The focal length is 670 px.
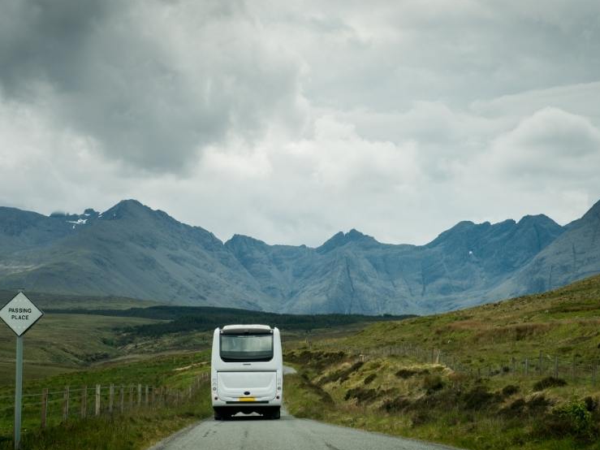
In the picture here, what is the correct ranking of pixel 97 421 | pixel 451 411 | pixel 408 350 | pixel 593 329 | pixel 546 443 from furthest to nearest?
pixel 408 350 > pixel 593 329 > pixel 451 411 > pixel 97 421 > pixel 546 443

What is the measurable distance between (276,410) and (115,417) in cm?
1055

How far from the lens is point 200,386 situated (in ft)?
201

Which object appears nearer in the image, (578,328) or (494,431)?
(494,431)

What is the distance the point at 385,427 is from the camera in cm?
2919

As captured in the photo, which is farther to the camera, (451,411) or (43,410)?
(451,411)

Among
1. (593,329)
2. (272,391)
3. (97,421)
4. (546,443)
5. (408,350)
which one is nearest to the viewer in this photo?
(546,443)

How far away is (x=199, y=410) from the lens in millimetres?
40982

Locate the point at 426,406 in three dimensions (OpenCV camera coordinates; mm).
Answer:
(5966, 8553, 31693)

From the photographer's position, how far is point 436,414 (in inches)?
1125

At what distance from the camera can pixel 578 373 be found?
40.5 m

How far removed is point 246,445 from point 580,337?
47761 millimetres

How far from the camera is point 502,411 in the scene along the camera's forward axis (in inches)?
1026

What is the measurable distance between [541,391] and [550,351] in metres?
33.8

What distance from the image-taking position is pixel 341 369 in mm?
66795

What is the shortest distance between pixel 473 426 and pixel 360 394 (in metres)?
23.8

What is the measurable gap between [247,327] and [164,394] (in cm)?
1091

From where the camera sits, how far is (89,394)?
71599mm

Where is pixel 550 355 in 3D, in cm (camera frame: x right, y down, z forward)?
(2050, 1069, 5519)

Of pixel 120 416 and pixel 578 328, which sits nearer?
pixel 120 416

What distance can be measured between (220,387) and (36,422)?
859 inches

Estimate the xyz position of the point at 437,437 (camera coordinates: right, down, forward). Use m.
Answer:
(4.95, 7.67, 24.29)

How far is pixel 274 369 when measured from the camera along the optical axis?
34.2 meters
